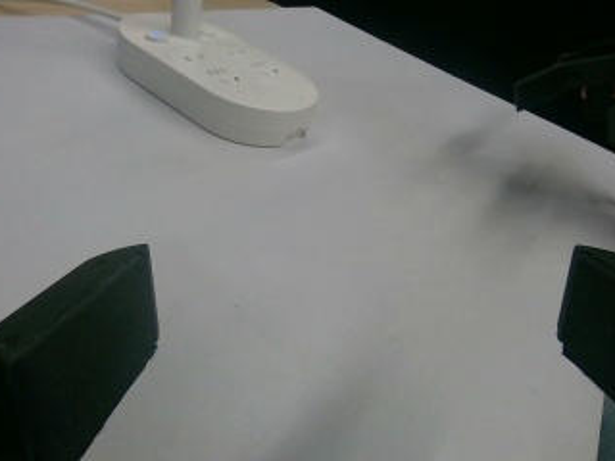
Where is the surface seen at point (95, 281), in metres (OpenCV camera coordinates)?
(-0.036, 0.009, 0.071)

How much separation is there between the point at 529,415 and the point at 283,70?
295 mm

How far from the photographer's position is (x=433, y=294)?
9.36 inches

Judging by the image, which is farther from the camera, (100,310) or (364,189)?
(364,189)

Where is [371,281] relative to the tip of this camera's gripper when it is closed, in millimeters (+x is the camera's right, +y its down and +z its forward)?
(23, 21, 119)

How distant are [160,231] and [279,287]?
0.226 feet

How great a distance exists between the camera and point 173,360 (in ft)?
0.557

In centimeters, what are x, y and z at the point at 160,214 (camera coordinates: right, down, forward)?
(-8.0, -0.9, 22.9)

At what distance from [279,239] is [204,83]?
0.129m

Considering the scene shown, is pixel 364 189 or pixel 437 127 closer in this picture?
pixel 364 189

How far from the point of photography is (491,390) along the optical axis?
19.8 centimetres

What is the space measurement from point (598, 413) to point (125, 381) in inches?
9.04

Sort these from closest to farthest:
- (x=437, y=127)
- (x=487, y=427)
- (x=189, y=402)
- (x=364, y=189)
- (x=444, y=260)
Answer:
(x=189, y=402), (x=487, y=427), (x=444, y=260), (x=364, y=189), (x=437, y=127)

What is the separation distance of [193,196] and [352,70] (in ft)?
1.011

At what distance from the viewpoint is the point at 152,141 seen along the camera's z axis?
0.904 feet

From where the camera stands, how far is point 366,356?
0.640ft

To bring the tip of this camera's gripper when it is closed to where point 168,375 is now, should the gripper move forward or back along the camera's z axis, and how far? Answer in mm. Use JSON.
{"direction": "forward", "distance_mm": 51}

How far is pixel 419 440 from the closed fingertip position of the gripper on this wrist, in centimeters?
10.4

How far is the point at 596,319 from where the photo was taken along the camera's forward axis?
0.076 m

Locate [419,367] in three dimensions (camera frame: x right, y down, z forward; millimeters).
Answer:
(54, 66, 198)

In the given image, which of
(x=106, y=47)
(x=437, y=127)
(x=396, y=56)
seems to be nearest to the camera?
(x=106, y=47)

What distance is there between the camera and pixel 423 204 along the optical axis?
30.7cm

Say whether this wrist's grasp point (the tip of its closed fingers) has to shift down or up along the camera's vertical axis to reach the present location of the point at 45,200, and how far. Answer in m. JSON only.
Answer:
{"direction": "up", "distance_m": 0.023}

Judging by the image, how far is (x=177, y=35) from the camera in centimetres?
33.2

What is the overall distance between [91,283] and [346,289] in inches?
6.49

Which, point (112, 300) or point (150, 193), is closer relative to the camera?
point (112, 300)

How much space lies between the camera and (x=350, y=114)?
15.23 inches
